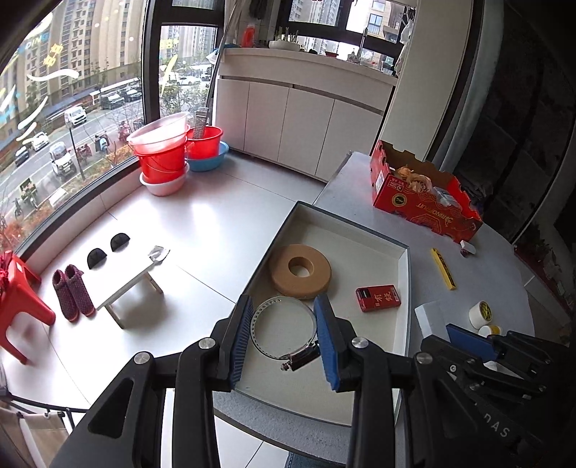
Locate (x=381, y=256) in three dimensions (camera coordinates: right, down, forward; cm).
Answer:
(16.9, 1.9, 35.4)

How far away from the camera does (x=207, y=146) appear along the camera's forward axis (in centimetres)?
128.9

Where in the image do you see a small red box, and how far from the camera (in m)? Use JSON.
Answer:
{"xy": [378, 297], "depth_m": 0.280}

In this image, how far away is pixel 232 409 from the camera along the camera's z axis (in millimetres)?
176

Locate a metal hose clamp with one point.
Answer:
[268,343]

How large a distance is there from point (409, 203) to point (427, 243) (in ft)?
0.315

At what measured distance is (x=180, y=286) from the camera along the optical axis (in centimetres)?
84.0

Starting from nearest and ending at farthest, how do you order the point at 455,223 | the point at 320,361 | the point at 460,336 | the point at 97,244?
the point at 460,336
the point at 320,361
the point at 455,223
the point at 97,244

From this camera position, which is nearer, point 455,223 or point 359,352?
point 359,352

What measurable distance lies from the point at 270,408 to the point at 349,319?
14.7cm

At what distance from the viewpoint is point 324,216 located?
359mm

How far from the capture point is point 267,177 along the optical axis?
145.0cm

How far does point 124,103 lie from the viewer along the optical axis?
34.18 inches

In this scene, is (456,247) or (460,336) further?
(456,247)

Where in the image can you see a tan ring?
(300, 271)

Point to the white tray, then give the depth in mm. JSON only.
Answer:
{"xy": [403, 288], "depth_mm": 298}

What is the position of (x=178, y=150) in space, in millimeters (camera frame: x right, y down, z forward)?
(-584, -535, 1060)

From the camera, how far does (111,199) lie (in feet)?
3.464

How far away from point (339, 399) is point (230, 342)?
193 mm

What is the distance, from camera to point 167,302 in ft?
2.565

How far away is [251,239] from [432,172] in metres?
0.837
